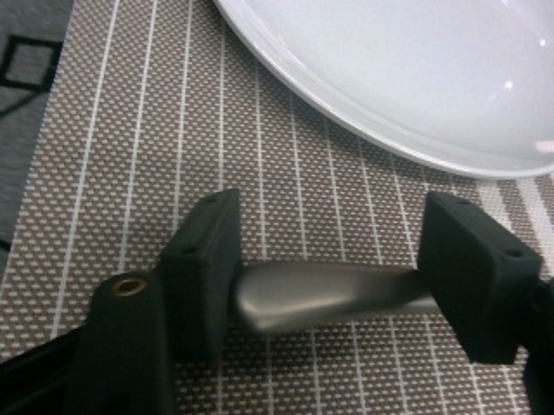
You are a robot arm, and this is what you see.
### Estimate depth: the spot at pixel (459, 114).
The spot at pixel (459, 114) sits about 6.2 inches away.

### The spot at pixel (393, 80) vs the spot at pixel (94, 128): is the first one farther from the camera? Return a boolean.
true

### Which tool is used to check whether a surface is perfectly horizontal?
A spirit level

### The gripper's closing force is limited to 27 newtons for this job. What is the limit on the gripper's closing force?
27 newtons

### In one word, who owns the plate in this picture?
Unknown

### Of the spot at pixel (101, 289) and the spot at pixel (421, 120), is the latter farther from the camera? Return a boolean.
true

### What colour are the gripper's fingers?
Black

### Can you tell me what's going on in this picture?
A gripper's two fingers are positioned around a smooth metal object lying on a woven, striped mat, with part of a dish at the top.

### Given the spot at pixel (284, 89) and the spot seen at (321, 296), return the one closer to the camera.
Looks like the spot seen at (321, 296).

